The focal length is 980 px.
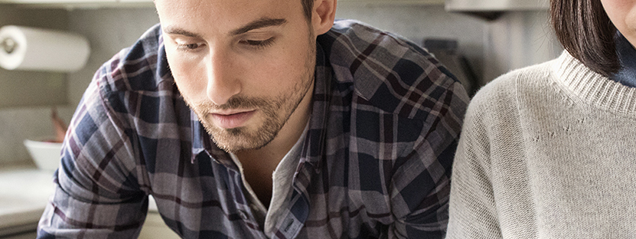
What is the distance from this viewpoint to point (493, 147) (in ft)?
3.46

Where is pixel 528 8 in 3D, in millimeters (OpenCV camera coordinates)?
(492, -258, 2330)

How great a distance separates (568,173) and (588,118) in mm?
59

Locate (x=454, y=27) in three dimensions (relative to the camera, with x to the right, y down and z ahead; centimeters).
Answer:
(38, -25, 274)

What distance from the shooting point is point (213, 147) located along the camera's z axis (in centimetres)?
124

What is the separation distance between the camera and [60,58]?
2917 mm

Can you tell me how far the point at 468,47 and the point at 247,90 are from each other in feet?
5.56

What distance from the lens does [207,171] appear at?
131 centimetres

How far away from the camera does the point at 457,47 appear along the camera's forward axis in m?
2.70

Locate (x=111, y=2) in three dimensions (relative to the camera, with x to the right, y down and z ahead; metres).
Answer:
(-0.58, -0.33, 2.73)

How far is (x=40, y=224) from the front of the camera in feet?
4.47

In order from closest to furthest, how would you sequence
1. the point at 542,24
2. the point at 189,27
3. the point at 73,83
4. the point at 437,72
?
1. the point at 189,27
2. the point at 437,72
3. the point at 542,24
4. the point at 73,83

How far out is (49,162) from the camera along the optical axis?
108 inches

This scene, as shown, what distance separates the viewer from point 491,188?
1.06 meters

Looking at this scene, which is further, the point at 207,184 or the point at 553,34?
the point at 207,184

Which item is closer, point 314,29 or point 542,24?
point 314,29

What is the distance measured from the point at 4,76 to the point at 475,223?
2.24 m

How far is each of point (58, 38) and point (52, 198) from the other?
1.64m

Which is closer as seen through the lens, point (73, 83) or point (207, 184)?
point (207, 184)

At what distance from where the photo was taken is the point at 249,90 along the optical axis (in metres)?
1.12

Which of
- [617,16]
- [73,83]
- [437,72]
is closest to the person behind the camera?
[617,16]

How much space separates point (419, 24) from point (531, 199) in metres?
1.80

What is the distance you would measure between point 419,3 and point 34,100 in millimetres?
1280
